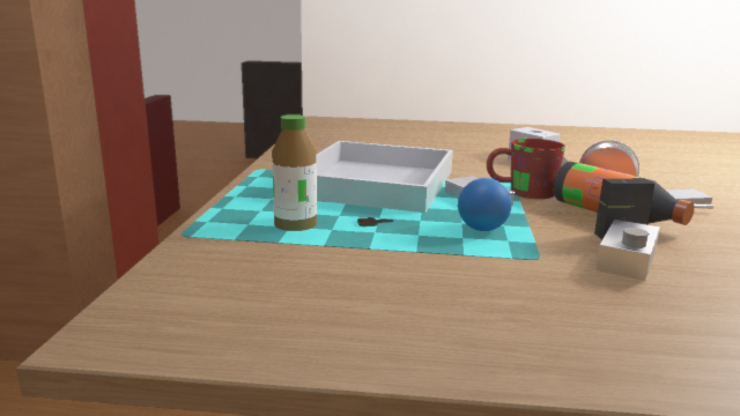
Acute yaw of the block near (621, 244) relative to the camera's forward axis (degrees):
30
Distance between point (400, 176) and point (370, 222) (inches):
9.1
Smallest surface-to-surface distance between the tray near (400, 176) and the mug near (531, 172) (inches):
2.6
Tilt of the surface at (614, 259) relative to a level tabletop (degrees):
90
